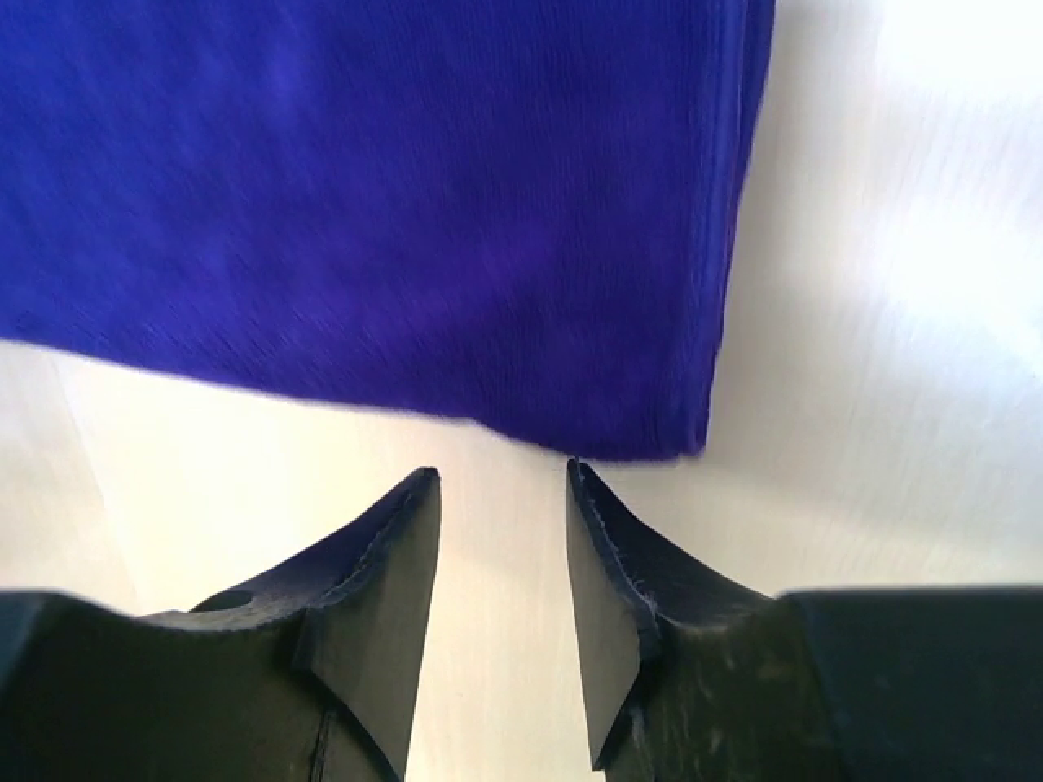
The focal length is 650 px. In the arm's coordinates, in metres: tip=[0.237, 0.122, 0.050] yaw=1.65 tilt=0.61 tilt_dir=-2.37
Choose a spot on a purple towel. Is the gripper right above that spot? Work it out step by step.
Purple towel: at (444, 207)
Going straight down, the gripper lands at: (540, 437)
Gap right in the picture ~ -0.023 m
Gap up in the picture ~ 0.057 m
Picture right, in the arm's axes = (cos(yaw), sin(yaw)) = (cos(1.65), sin(1.65)) = (-0.079, 0.997)
Picture up, in the arm's axes = (-sin(yaw), cos(yaw)) = (-0.997, -0.079)
Move = gap right * picture right + gap up * picture up = -0.023 * (-0.079, 0.997) + 0.057 * (-0.997, -0.079) = (-0.055, -0.027) m
Goal = tip + move = (0.237, 0.122) + (-0.055, -0.027) = (0.182, 0.095) m
Length of the move = sqrt((-0.055)**2 + (-0.027)**2) = 0.061 m
Lined up (within 0.02 m)? 0.061 >= 0.02, so no
